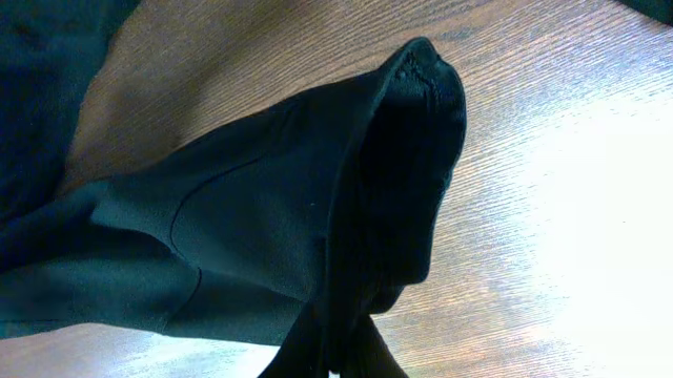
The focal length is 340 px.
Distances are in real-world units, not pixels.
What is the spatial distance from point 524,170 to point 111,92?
12.78 inches

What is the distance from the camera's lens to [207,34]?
24.4 centimetres

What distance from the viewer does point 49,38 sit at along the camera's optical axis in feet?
0.863

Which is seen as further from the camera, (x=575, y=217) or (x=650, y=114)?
(x=575, y=217)

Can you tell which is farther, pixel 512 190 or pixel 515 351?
pixel 515 351

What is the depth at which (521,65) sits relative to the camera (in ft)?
0.664

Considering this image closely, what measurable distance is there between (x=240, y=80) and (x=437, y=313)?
0.243 meters

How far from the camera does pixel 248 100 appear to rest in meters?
0.255

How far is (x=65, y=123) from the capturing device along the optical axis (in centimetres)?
30.6

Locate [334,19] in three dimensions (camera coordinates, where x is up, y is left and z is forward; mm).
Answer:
(109, -1, 219)

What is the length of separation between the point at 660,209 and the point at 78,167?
0.466 m

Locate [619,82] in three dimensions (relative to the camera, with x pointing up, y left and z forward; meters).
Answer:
(0.060, -0.164, 0.193)

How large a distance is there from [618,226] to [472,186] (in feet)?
0.313

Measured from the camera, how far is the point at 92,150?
313 millimetres

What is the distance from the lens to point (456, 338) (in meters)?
0.286

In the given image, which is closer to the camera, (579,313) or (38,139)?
(579,313)

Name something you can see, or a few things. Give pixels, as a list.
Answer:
- hemmed cuff (421, 117)

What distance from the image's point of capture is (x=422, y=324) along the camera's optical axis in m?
0.291
